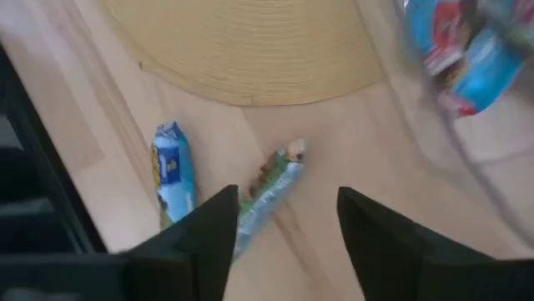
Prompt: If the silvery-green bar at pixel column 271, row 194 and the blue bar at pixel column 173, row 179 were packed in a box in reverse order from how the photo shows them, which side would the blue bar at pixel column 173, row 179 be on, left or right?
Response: Right

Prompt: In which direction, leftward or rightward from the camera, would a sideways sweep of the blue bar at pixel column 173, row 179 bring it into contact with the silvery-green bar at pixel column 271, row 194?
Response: Rightward

